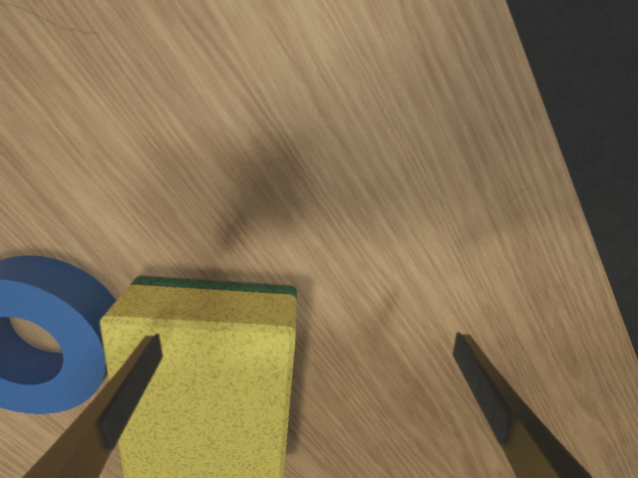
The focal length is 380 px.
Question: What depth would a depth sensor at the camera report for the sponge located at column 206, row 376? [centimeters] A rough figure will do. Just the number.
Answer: 14

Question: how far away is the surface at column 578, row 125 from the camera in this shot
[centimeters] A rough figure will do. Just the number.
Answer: 14

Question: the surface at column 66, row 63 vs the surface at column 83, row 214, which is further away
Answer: surface at column 83, row 214

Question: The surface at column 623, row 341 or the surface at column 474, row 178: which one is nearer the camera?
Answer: surface at column 474, row 178

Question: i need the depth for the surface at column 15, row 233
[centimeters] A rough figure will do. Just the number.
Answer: 15

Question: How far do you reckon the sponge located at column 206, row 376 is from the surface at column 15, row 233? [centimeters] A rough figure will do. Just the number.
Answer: 9

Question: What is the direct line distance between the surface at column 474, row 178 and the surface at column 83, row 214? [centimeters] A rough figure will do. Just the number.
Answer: 15

